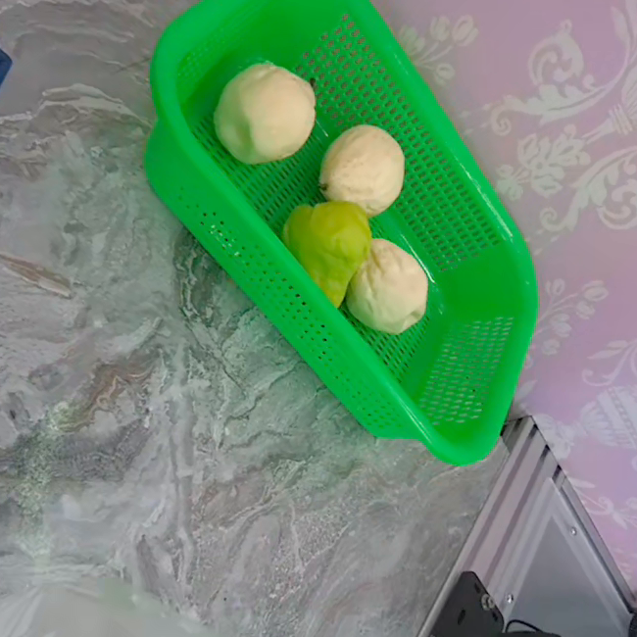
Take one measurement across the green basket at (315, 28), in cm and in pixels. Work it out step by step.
Actual span ≈ 37.7 cm
Edges: (197, 5), (501, 427)
Span in pixels = √((501 − 197)² + (427 − 5)²) = 520 px
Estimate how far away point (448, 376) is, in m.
0.632
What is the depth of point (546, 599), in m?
0.729
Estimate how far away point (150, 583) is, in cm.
42.7
